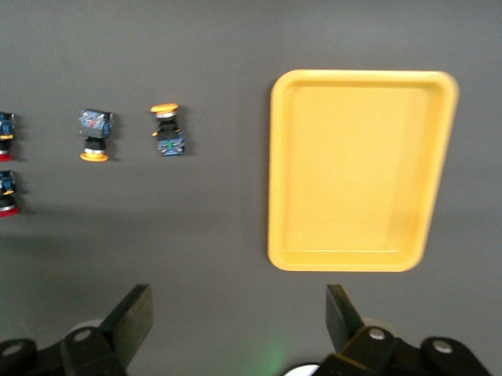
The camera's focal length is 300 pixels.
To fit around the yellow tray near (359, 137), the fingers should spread 26.7 centimetres.
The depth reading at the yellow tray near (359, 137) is 48.3 centimetres.
